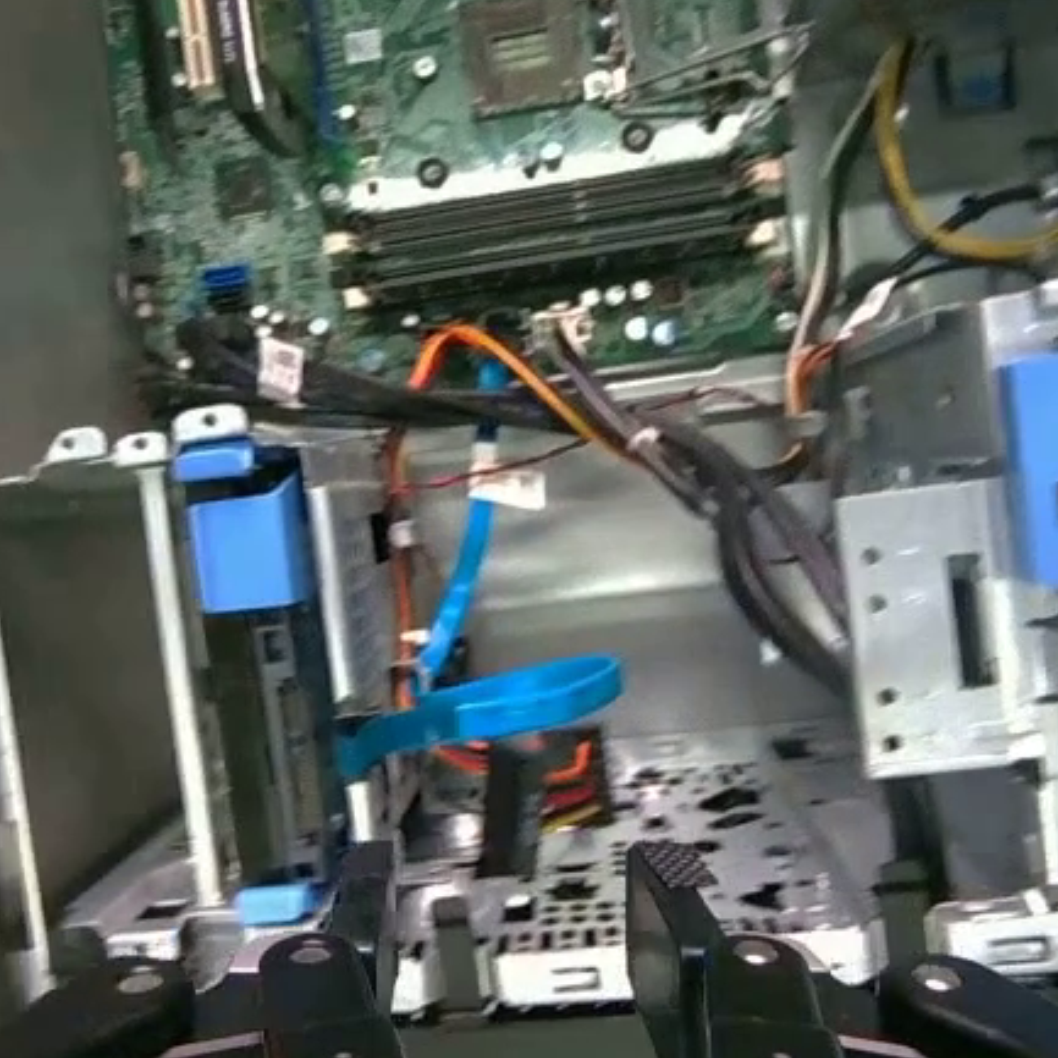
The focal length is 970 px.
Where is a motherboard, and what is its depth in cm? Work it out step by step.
Position in the image: (401, 123)
Edge pixels: (120, 145), (785, 145)
Span in the image = 785 - 120 = 665 px
Physical span ≈ 25.0 cm
Distance = focal length * physical span / span in the image = 970 * 25.0 / 665 = 36.5 cm
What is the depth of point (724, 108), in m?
0.344
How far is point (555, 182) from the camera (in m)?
0.354
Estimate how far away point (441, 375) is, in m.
0.346
